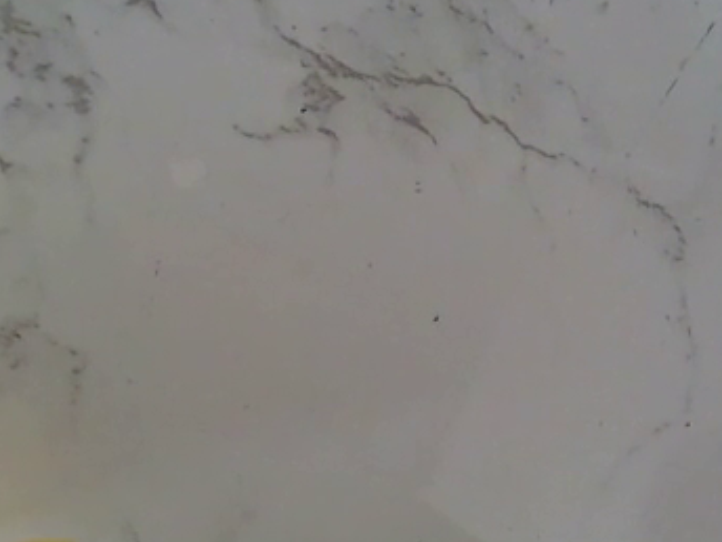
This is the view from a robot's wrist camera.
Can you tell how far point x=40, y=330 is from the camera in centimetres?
around 9.5 cm
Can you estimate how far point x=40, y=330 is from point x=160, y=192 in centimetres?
around 2.2 cm
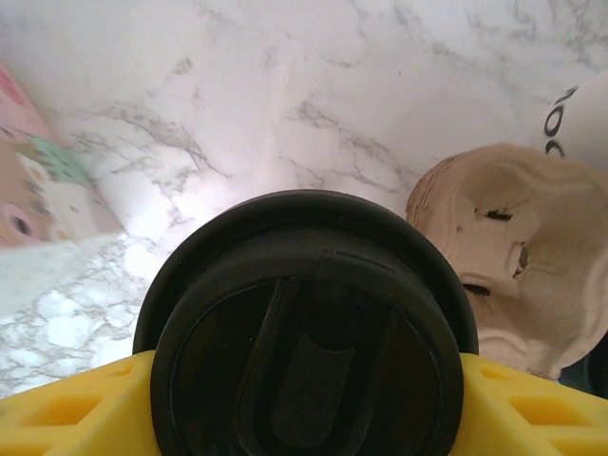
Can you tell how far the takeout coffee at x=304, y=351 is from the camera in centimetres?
around 7.7 cm
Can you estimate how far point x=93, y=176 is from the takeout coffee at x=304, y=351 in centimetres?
around 23.3 cm
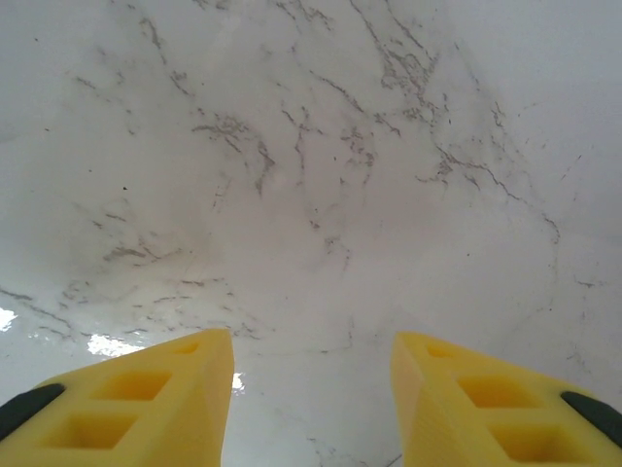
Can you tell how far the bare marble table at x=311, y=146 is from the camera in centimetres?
around 11.3 cm
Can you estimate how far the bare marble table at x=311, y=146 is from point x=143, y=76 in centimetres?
around 4.8 cm
